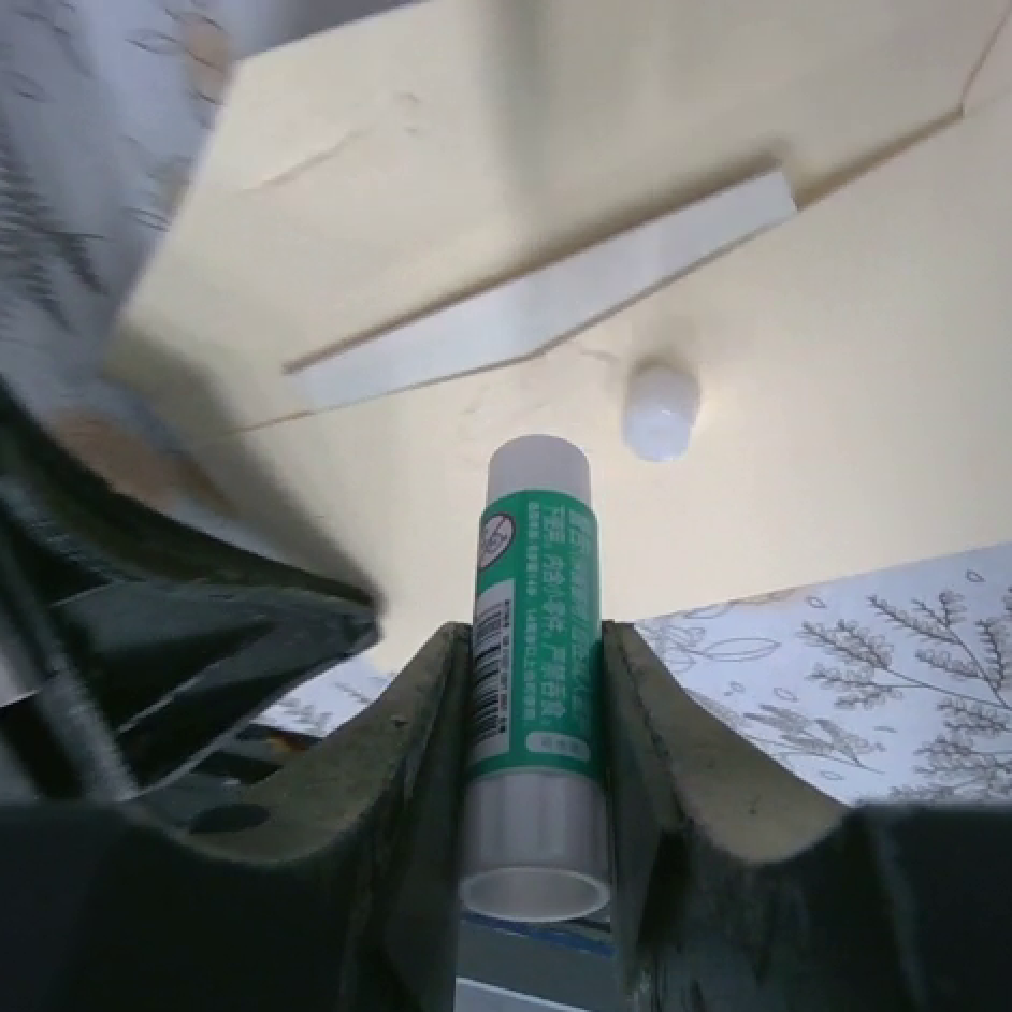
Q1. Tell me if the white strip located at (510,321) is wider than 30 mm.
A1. No.

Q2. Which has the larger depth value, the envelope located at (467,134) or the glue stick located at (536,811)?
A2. envelope

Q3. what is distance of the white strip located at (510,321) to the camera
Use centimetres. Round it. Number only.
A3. 21

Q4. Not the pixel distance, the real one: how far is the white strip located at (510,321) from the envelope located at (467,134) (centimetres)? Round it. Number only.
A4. 4

